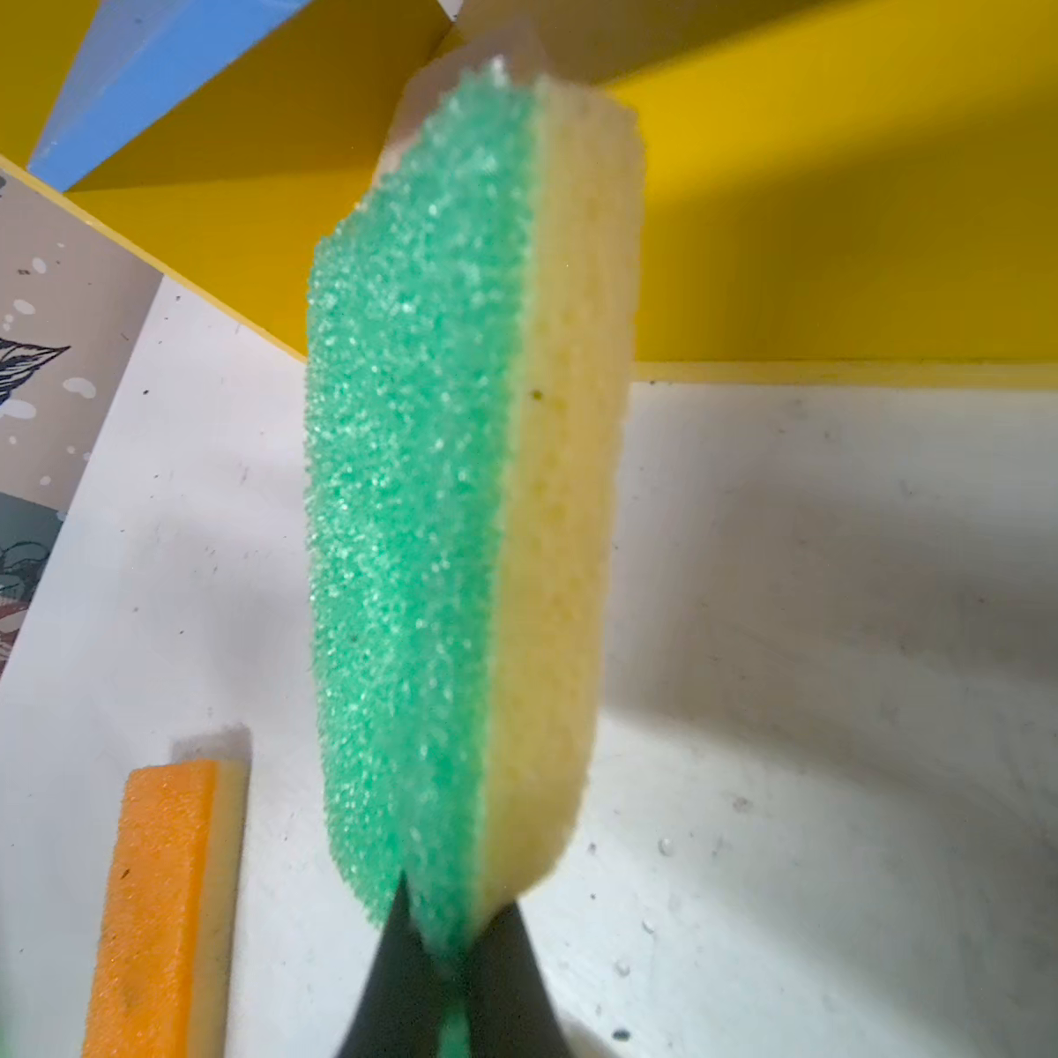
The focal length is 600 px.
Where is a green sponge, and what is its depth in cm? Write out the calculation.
Pixel: (477, 273)
Edges: (419, 928), (493, 67)
Apparent size = √((493 - 419)² + (928 - 67)²) = 864 px
Real size ≈ 9.4 cm
Distance from the camera = focal length · real size / apparent size = 600 · 9.4 / 864 = 6.5 cm
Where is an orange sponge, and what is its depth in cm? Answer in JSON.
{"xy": [166, 945], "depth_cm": 22.9}
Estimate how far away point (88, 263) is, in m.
0.570
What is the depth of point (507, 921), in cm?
7.3
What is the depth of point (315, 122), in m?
0.284
